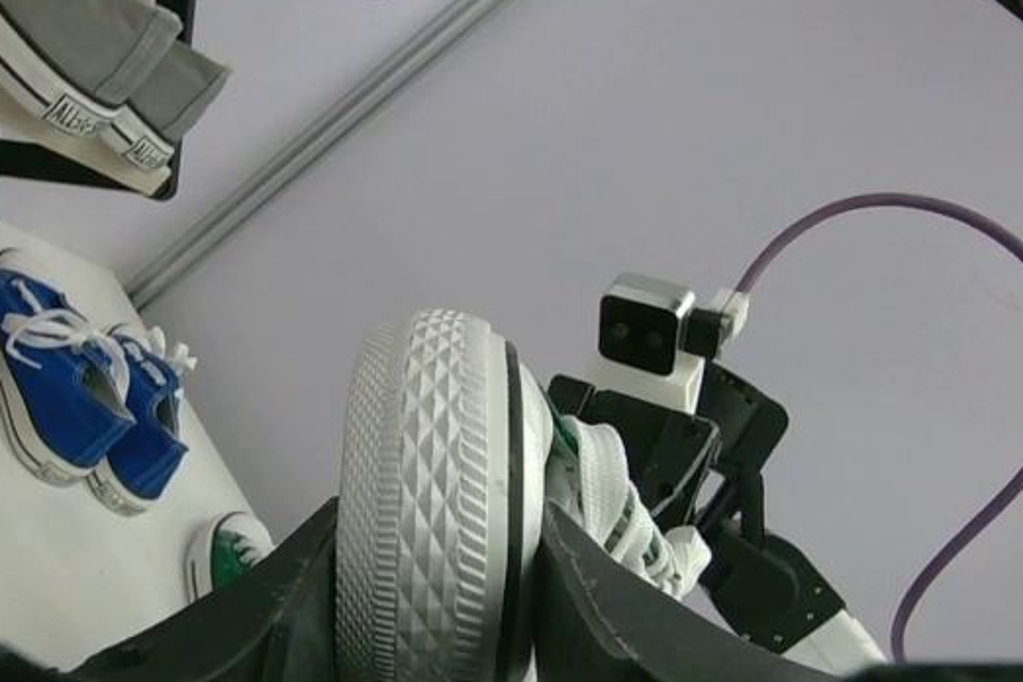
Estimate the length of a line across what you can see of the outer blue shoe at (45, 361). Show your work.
Physical size ≈ 9.3 cm
Endpoints: (0, 409), (85, 320)
Size in the image = √((85 − 0)² + (409 − 320)²) = 123 px
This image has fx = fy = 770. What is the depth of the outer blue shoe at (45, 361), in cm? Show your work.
Depth = focal length × physical size ÷ size in the image = 770 × 9.3 ÷ 123 = 58.2 cm
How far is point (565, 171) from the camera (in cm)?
86.8
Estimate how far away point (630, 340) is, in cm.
38.3
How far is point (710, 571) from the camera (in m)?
0.42
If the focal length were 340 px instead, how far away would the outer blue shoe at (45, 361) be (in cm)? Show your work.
Depth = focal length × physical size ÷ size in the image = 340 × 9.3 ÷ 123 = 25.7 cm
